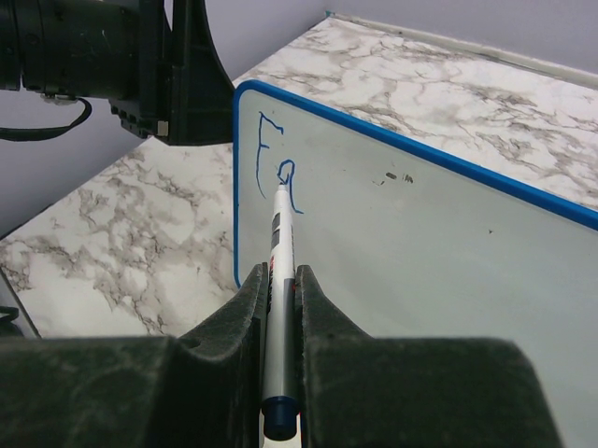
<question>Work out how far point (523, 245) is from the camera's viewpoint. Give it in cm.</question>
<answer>approx. 17.0 cm</answer>
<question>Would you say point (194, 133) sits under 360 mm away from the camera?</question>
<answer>yes</answer>
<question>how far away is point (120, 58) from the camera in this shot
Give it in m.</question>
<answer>approx. 0.212 m</answer>
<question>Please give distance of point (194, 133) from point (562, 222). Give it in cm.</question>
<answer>approx. 21.8 cm</answer>
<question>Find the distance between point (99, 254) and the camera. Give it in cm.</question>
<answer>approx. 45.1 cm</answer>
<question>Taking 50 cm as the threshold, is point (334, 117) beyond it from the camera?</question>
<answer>no</answer>
